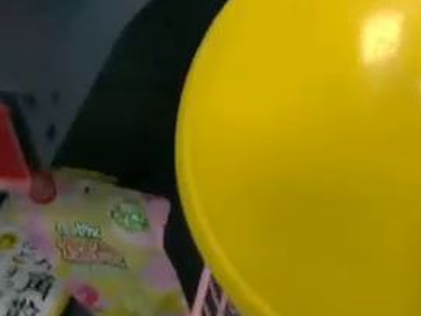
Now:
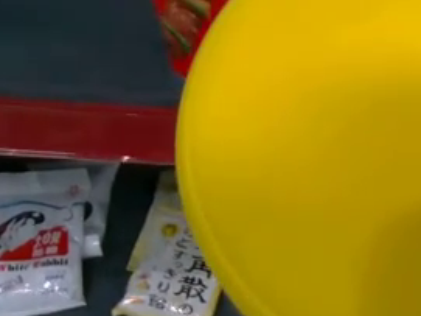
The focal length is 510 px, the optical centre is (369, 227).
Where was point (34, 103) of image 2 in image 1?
out of view
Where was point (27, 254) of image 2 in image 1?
out of view
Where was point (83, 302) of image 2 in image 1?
out of view
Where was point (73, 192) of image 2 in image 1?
out of view
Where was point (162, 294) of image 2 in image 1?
out of view
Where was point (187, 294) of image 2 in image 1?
out of view
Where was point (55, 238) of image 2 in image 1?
out of view
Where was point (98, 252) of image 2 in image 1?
out of view
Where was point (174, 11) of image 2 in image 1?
out of view
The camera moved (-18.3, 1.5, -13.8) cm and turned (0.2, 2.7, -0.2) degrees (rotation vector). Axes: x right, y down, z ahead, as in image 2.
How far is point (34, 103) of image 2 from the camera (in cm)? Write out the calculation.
Match in image 1: out of view, so can't triangulate
Estimated depth ≈ 33.9 cm
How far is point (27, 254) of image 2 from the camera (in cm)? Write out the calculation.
Match in image 1: out of view, so can't triangulate
Estimated depth ≈ 68.9 cm
